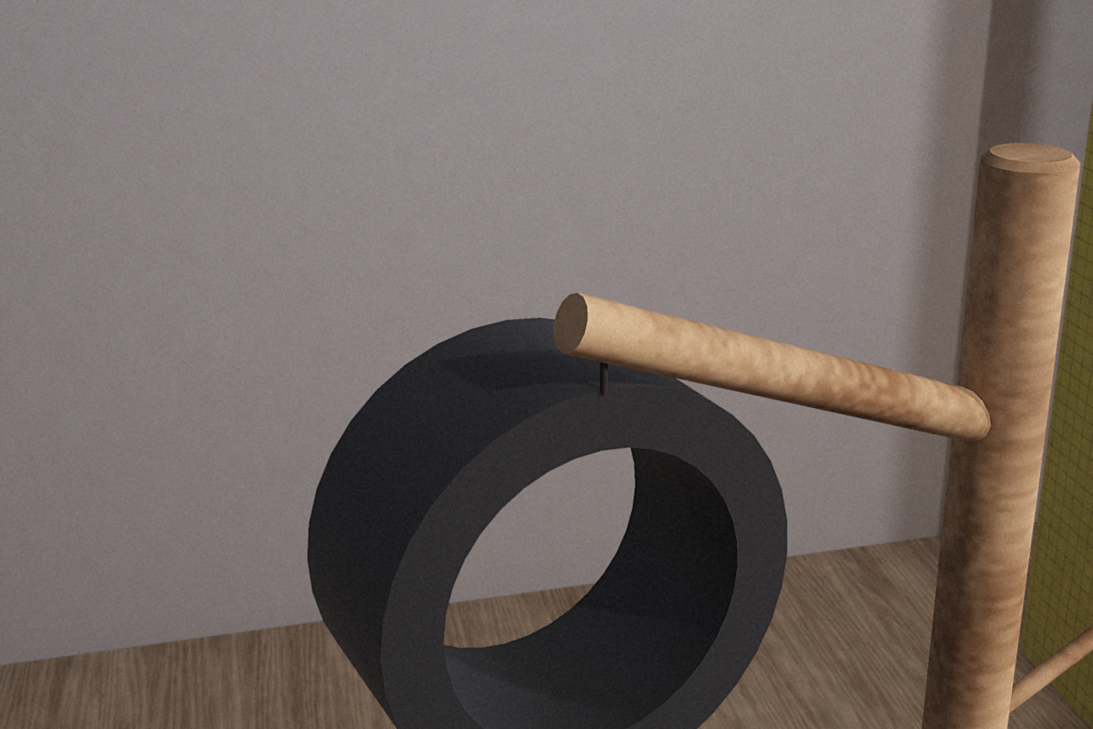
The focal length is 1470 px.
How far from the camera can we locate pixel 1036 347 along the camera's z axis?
353mm

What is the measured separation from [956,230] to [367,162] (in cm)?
111.6

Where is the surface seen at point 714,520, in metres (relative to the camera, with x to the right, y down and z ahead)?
(0.040, 0.038, 0.353)

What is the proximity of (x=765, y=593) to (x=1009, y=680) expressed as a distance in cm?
8.4

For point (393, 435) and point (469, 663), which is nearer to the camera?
point (393, 435)

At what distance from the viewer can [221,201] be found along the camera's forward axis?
240.3 centimetres

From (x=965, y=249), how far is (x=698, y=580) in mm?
2539

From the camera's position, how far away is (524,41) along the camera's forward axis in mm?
2425

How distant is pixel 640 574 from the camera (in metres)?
0.383

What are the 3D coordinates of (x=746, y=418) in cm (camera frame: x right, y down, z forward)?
(38.1, 10.3, 279.5)

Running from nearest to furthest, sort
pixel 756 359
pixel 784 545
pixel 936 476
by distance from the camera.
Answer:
pixel 756 359
pixel 784 545
pixel 936 476

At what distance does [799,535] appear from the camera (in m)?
2.925

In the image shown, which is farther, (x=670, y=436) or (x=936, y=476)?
(x=936, y=476)

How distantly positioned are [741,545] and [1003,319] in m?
0.083

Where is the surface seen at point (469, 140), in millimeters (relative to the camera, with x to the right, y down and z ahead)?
(-130, -376, 2464)

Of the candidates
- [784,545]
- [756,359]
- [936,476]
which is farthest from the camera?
[936,476]

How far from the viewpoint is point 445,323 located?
101.40 inches

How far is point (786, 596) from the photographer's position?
279.7 cm

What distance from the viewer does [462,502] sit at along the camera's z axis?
0.306 metres

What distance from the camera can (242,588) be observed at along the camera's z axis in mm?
2672

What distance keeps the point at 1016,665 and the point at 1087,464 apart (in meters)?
0.438

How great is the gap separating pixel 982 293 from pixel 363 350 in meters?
2.245
